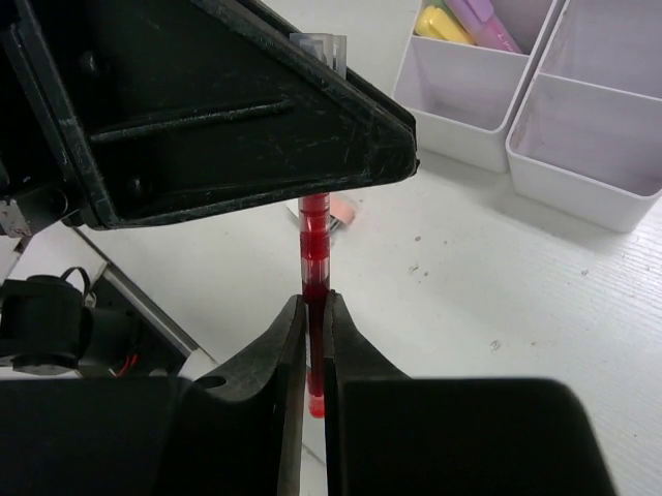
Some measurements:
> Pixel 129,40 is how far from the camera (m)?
0.096 m
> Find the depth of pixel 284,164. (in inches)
4.3 in
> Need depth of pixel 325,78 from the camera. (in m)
0.098 m
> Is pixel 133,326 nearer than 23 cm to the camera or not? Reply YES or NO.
NO
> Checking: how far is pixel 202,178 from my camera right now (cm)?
11.1 cm
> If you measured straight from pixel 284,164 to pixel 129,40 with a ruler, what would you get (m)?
0.046 m
